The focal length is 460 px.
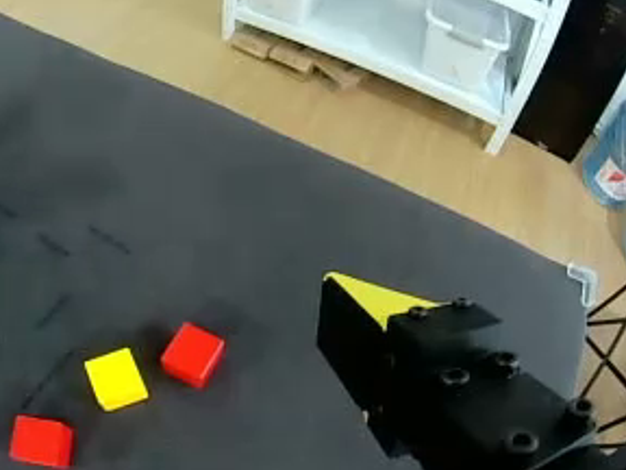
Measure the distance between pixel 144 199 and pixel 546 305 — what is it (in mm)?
376

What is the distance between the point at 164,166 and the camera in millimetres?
391

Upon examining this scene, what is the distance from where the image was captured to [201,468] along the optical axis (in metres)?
0.270

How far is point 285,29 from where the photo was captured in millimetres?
1514

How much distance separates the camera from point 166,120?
419 mm

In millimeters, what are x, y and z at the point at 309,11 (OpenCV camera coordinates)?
(18, -786, 1520)

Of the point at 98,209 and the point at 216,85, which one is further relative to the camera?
the point at 216,85

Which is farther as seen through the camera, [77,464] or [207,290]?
[207,290]

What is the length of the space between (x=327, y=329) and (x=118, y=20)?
74.81 inches

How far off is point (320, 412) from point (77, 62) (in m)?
0.440

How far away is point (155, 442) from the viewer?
0.890ft

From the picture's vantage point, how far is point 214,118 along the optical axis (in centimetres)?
43.2

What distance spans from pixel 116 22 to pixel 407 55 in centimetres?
116.8

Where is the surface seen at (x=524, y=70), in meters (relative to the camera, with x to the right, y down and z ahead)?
(0.708, -0.454, 1.299)

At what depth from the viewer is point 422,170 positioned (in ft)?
4.736

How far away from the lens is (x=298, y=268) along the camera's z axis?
1.191 ft

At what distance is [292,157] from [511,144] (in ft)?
4.643

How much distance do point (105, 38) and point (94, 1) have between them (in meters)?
0.315

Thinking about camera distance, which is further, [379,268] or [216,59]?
[216,59]

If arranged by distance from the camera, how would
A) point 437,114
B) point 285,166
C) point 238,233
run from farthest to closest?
point 437,114 → point 285,166 → point 238,233

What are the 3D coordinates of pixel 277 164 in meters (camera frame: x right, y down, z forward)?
(-0.033, -0.064, 0.415)

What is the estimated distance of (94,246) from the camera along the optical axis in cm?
33.4

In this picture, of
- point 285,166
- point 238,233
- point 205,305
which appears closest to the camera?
point 205,305
